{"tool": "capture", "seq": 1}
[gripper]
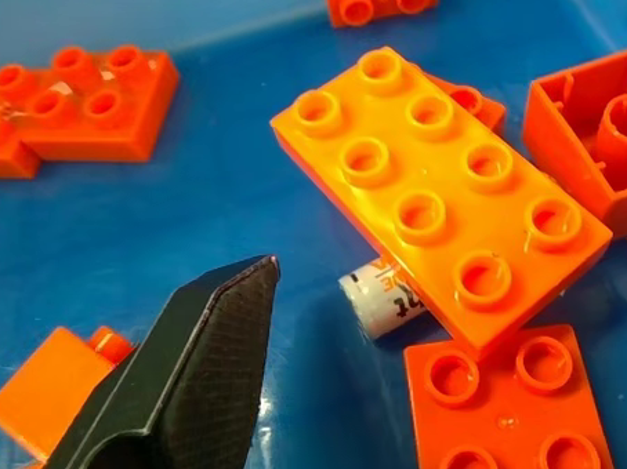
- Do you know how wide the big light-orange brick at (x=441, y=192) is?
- roughly 3 cm
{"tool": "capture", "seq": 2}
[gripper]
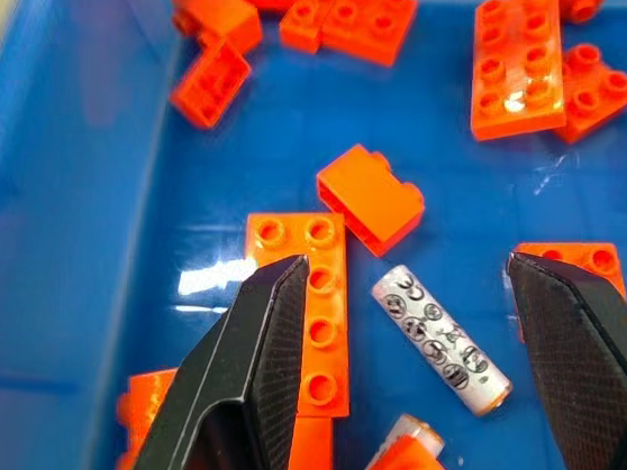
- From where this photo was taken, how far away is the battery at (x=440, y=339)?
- roughly 13 cm
